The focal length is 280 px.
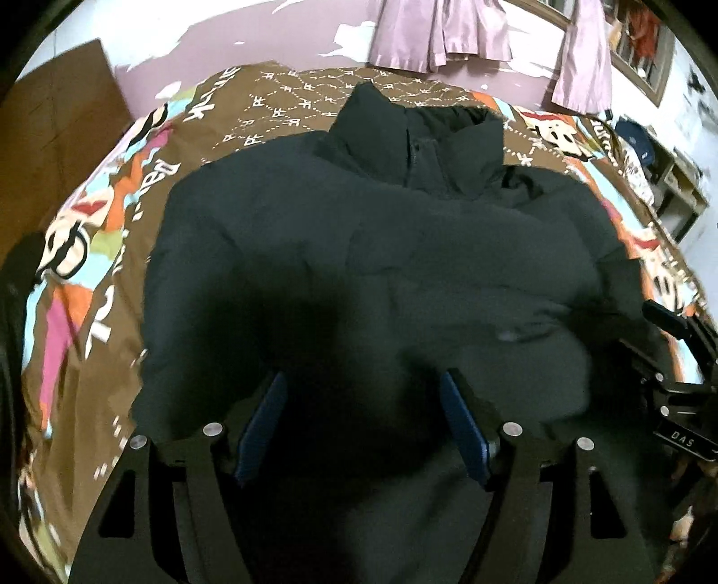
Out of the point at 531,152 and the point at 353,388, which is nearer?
the point at 353,388

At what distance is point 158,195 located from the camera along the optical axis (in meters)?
0.280

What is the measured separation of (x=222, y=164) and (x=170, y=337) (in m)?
0.173

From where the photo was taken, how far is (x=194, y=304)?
0.437 feet

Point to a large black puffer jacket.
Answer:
[381,250]

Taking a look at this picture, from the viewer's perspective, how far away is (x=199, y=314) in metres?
0.131

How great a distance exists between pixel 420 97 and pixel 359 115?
474mm

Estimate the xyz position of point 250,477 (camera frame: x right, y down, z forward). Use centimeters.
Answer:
(-3.2, 5.1, 6.4)

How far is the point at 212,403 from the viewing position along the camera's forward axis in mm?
108

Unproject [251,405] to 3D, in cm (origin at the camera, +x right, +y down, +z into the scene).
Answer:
(-3.8, 3.6, 8.5)

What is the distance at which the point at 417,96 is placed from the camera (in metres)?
0.547

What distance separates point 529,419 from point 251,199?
236 millimetres

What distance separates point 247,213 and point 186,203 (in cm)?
6.7

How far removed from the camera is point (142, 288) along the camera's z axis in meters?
0.186

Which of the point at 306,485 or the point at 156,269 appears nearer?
the point at 306,485

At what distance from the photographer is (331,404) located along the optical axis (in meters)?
0.119

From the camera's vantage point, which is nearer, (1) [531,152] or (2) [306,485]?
(2) [306,485]

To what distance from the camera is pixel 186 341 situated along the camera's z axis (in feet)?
0.399
